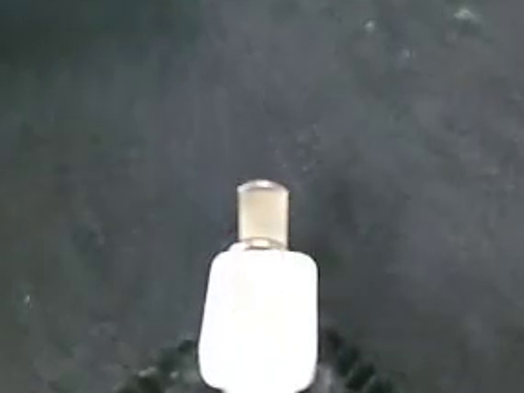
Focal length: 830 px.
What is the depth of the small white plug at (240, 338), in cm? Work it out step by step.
True span ≈ 1.7 cm
Opposite edges: (199, 335), (316, 344)
Span in pixels = √((316 - 199)² + (344 - 335)²) = 117 px
Distance = focal length × true span / span in pixels = 830 × 1.7 / 117 = 12.1 cm
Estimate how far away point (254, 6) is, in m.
0.117
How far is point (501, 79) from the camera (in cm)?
12.0
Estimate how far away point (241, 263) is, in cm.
11.5
